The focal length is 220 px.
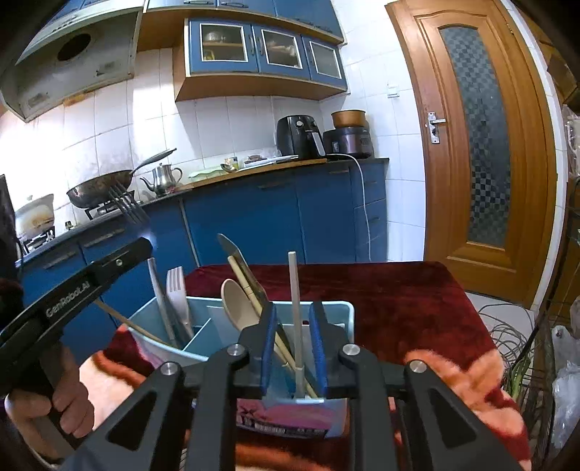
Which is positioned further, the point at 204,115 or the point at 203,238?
the point at 204,115

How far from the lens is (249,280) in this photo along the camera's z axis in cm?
16.0

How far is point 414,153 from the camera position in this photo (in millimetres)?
1105

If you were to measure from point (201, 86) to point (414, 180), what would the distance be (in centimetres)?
132.9

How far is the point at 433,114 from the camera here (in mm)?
836

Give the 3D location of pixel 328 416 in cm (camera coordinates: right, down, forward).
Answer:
(2.6, 11.4, 12.2)

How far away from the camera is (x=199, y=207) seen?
0.684 metres

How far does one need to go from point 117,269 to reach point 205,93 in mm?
1243

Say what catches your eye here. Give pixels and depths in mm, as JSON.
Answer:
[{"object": "light blue utensil caddy", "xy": [203, 319], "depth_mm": 197}, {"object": "spoon", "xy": [237, 308], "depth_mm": 151}, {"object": "red blanket-covered table", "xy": [417, 301], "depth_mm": 284}]

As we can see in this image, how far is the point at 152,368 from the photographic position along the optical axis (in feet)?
0.753

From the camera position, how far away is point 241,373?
0.069 meters

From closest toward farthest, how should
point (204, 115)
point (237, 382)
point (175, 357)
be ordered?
point (237, 382), point (175, 357), point (204, 115)

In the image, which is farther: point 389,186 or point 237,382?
point 389,186

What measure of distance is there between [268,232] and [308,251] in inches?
9.52

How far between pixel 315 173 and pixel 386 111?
758mm

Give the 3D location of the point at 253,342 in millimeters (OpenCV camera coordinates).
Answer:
(-16, 38, 86)

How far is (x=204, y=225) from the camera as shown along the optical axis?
709 mm

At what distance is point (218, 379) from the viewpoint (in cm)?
6.1
